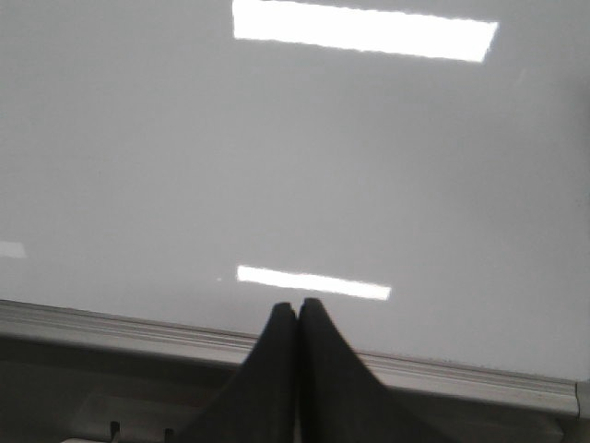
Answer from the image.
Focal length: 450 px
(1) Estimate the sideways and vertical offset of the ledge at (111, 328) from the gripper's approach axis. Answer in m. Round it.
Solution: Left by 0.11 m and down by 0.08 m.
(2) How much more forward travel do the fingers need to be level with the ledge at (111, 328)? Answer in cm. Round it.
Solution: 12 cm.
